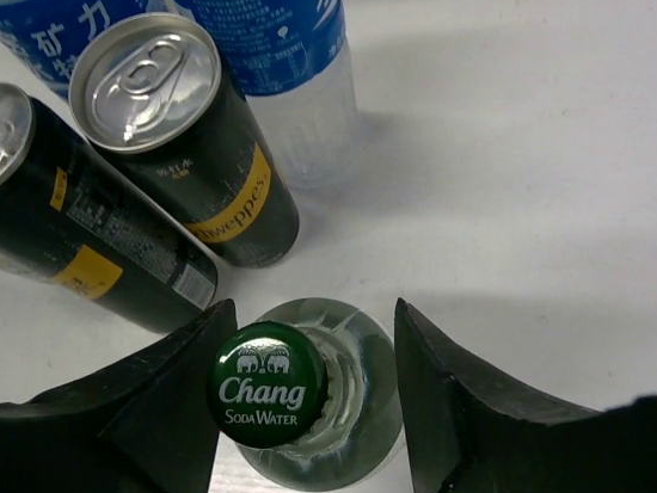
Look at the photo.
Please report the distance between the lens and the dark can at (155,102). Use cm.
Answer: 15.5 cm
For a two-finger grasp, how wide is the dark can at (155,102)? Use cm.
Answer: 5.2 cm
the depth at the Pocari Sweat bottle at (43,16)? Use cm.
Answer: 16.5 cm
